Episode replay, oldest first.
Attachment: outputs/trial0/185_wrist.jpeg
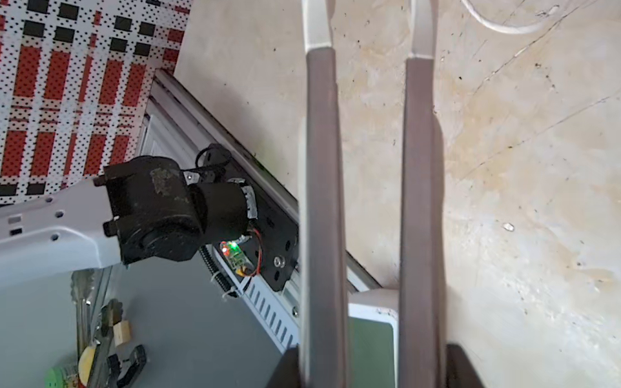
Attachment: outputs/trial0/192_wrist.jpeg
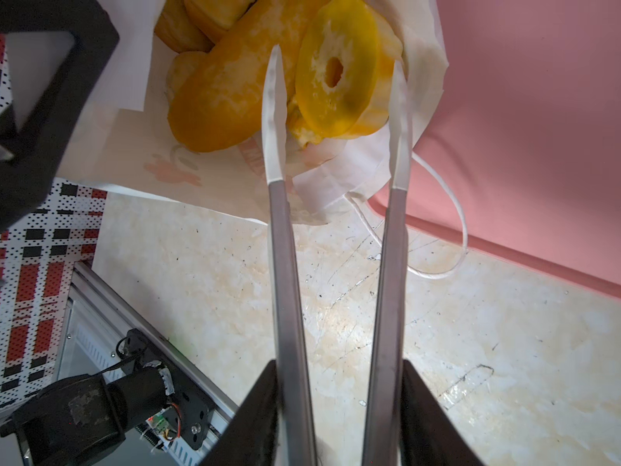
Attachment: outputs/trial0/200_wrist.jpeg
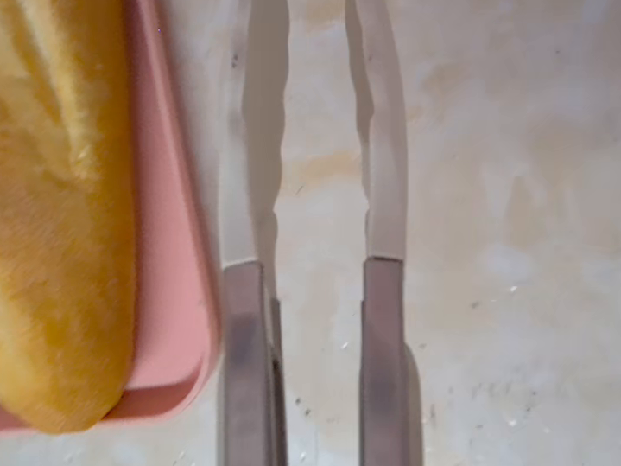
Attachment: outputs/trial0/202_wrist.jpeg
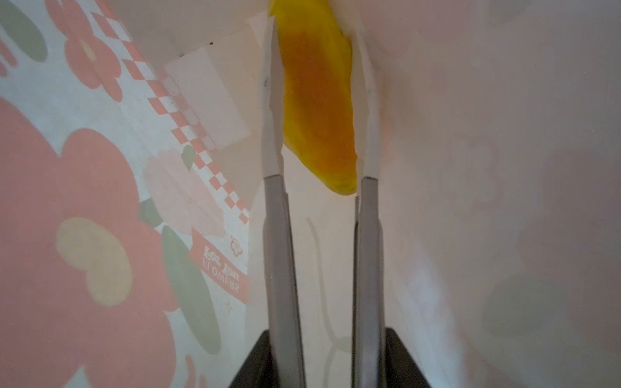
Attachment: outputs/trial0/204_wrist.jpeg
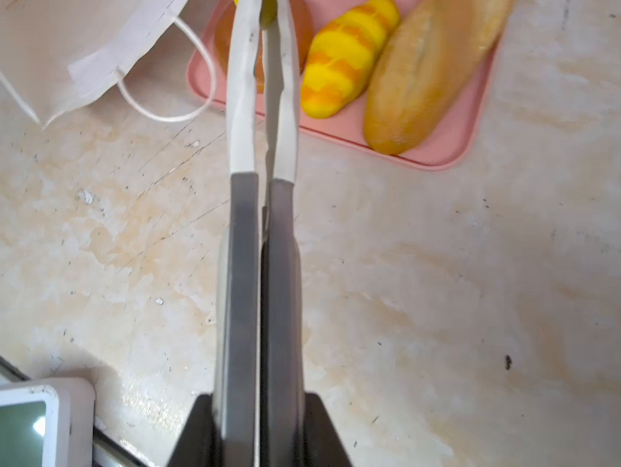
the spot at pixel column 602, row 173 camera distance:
0.326 meters
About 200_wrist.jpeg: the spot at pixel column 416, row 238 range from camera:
0.201 meters
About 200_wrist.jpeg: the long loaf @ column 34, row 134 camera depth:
0.187 meters
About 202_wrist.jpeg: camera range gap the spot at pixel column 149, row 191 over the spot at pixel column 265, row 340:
0.117 meters
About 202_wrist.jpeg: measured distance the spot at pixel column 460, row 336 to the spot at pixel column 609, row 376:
0.059 meters
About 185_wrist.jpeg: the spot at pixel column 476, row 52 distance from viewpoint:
0.303 meters
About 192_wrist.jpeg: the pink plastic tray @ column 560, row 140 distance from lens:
0.181 meters
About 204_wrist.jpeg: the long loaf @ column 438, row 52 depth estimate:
0.292 meters
